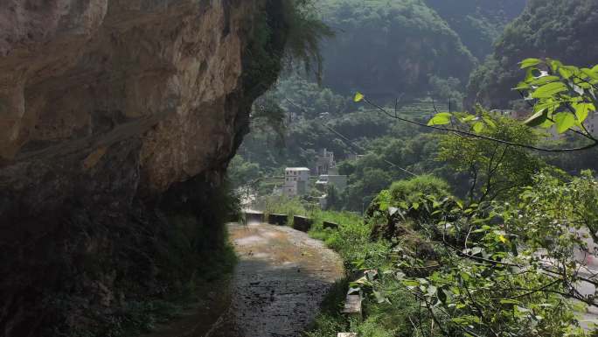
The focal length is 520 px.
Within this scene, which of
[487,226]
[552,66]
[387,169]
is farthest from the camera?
[387,169]

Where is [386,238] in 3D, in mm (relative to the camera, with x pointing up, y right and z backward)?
(-1642, 2062, -12125)

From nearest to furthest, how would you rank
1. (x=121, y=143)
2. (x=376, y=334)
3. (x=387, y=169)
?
(x=376, y=334) → (x=121, y=143) → (x=387, y=169)

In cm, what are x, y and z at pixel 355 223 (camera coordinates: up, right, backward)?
(-187, 191, -1750)

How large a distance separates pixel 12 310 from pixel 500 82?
5614 cm

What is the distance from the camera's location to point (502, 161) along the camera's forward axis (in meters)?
14.3

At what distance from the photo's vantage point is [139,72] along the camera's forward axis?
24.3ft

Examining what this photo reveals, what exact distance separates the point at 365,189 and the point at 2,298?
131 feet

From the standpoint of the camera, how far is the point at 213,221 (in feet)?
44.6

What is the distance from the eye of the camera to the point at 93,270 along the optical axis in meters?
8.09

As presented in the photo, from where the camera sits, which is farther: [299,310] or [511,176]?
[511,176]

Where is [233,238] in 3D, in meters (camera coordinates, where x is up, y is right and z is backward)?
(-2.42, -2.25, -17.88)

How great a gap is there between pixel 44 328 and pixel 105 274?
172 centimetres

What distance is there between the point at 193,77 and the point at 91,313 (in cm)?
414

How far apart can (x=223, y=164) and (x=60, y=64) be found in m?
9.93

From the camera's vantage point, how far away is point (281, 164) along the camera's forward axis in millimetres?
74250

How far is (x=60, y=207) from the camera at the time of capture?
7902 millimetres

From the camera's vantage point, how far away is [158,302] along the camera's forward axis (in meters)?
8.91

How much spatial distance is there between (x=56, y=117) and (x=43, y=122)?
0.60ft

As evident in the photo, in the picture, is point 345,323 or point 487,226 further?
point 345,323

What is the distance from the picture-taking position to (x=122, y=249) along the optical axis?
9.27 meters

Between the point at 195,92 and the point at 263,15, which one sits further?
the point at 263,15

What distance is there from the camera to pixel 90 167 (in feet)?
27.5
